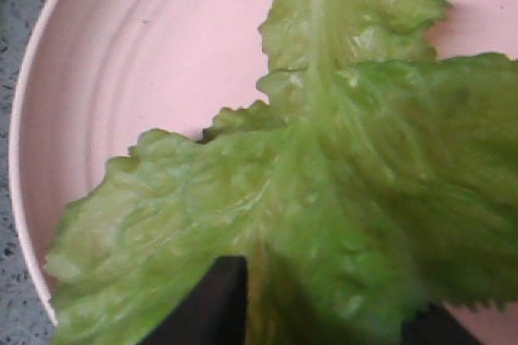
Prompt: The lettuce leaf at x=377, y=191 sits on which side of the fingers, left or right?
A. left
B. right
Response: B

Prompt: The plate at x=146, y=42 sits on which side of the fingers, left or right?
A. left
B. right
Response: A

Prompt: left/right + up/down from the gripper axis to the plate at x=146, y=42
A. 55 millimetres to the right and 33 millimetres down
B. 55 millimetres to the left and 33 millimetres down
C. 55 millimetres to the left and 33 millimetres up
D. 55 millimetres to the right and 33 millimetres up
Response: C

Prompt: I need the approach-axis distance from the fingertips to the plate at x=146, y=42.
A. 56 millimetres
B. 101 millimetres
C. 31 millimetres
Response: B

